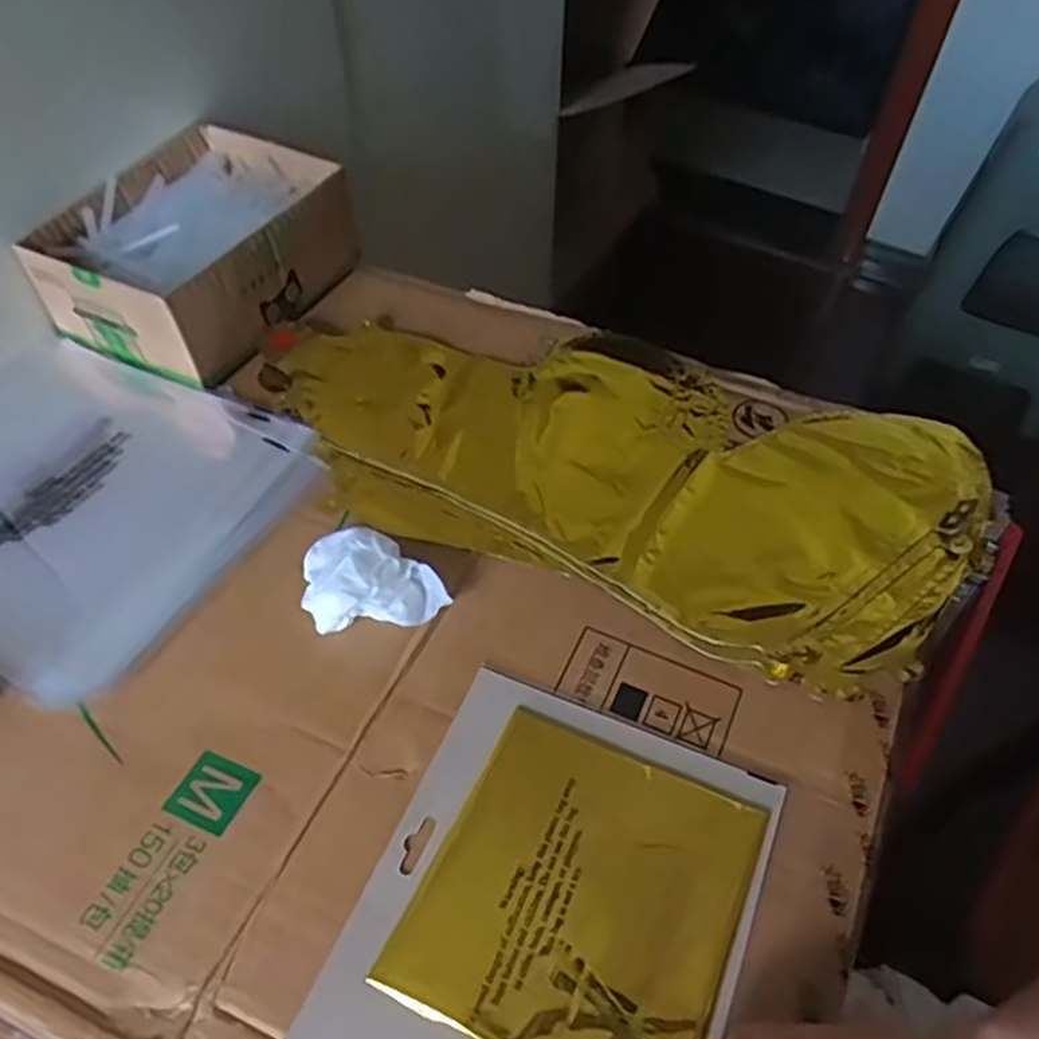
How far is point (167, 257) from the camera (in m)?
0.52
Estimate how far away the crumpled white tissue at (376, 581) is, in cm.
42.2
